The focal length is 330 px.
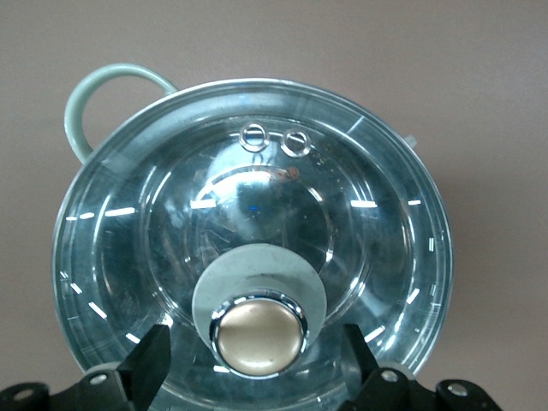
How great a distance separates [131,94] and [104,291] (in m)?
0.183

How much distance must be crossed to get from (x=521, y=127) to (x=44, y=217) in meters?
0.486

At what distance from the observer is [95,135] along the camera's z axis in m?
0.309

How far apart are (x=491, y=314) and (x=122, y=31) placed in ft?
1.580

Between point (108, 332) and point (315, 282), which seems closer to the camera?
point (315, 282)

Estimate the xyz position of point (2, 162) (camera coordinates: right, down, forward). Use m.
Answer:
(-0.257, -0.044, 0.308)

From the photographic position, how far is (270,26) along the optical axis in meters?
0.301

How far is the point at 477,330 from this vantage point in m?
0.379

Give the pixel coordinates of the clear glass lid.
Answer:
(257, 248)

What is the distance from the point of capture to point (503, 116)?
333mm

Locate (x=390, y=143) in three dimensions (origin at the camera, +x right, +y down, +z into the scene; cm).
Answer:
(6.7, -3.9, 19.7)

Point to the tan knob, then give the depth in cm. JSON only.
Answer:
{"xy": [259, 336], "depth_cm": 14.9}

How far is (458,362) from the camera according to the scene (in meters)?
0.385

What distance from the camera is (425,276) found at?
0.713 feet

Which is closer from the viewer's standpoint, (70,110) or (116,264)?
(70,110)

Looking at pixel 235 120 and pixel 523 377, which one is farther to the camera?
pixel 523 377

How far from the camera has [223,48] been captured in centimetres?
30.2

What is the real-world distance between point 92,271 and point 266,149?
0.446 feet

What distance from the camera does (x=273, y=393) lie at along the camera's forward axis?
245 millimetres
